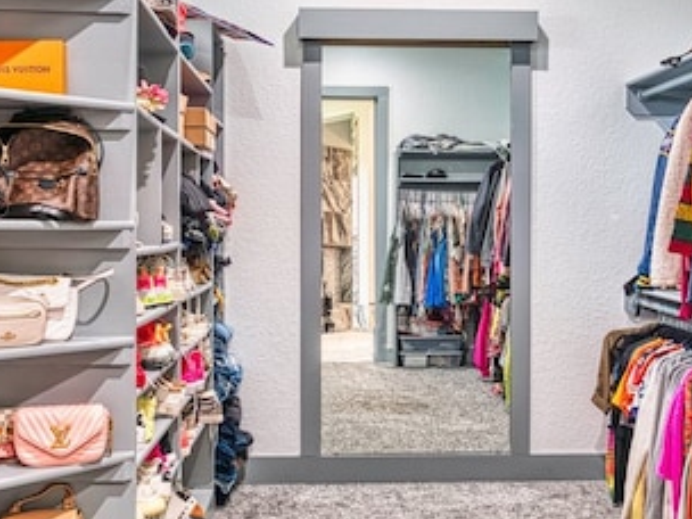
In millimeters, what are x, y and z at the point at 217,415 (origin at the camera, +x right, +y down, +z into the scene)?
(-496, 604, 3079)

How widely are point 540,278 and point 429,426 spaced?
879mm

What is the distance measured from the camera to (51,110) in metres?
1.86

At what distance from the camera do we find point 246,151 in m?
3.61

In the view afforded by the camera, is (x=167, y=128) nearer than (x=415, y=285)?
Yes

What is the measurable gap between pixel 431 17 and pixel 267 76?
0.79 meters

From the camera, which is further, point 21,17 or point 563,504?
point 563,504

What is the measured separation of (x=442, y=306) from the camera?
3.77m

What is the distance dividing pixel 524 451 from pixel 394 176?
4.66 feet

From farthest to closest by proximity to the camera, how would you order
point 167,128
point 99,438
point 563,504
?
point 563,504, point 167,128, point 99,438

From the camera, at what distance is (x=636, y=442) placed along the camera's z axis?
2912 mm

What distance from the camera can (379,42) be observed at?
3566mm

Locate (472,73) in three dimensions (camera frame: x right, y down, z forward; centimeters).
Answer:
(59, -87, 365)

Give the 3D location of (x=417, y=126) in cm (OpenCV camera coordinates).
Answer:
(34, -63, 367)

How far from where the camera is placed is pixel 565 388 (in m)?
3.68

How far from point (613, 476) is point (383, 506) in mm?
967

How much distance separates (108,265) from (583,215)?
2437 millimetres

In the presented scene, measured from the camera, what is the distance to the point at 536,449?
12.0ft

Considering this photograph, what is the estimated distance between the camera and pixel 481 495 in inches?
136

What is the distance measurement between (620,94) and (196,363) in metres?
2.28

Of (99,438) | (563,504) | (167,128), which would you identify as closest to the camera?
(99,438)

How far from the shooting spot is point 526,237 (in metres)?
3.64
